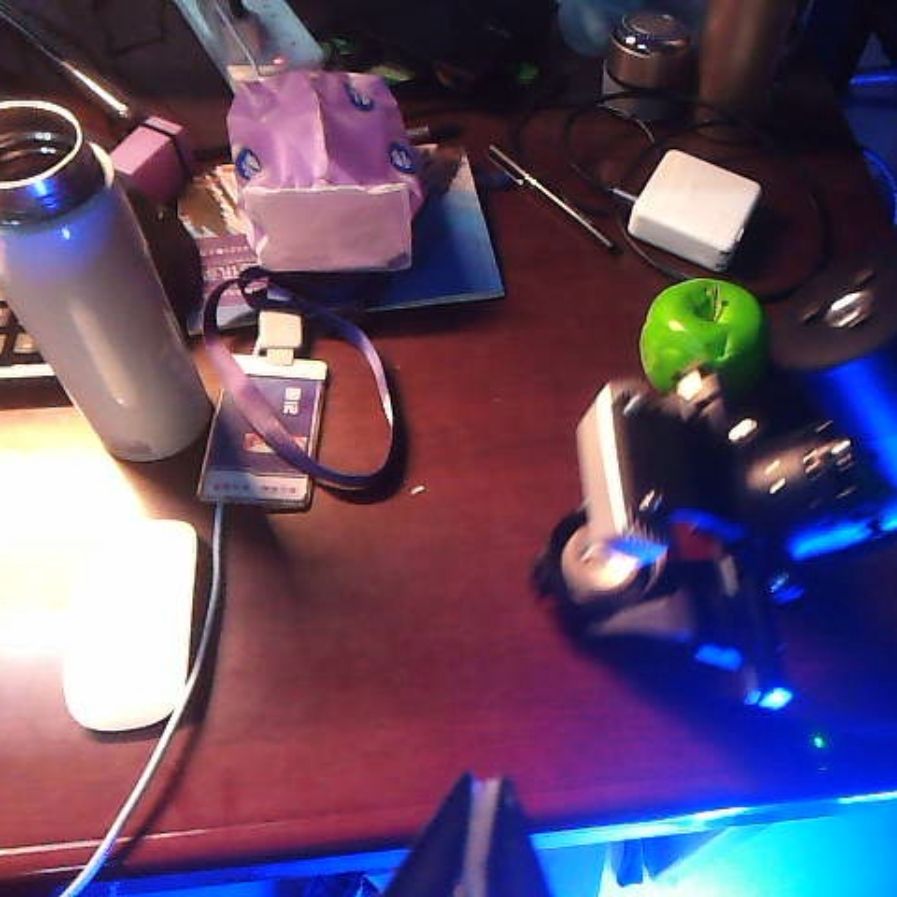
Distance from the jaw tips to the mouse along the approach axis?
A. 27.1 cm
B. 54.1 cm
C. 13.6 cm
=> A. 27.1 cm
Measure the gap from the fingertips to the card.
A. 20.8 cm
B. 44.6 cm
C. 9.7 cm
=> B. 44.6 cm
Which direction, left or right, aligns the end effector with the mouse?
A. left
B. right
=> A. left
